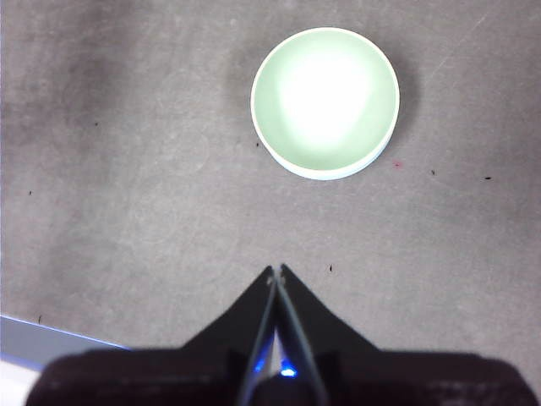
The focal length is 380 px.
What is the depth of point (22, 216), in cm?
48.1
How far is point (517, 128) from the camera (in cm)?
40.5
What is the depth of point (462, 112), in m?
0.417
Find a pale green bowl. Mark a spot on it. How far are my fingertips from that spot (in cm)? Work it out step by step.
Where the fingertips would meet: at (280, 293), depth: about 12.3 cm
Pale green bowl: at (325, 95), depth: about 42.5 cm
Ahead = object depth - fingertip depth = 42.5 - 12.3 = 30.2 cm
Right of the fingertips: about 5.3 cm
Down from the fingertips: about -14.9 cm
Straight-line distance = sqrt(ahead^2 + right^2 + down^2) = sqrt(30.2^2 + 5.3^2 + (-14.9)^2) = 34.1 cm
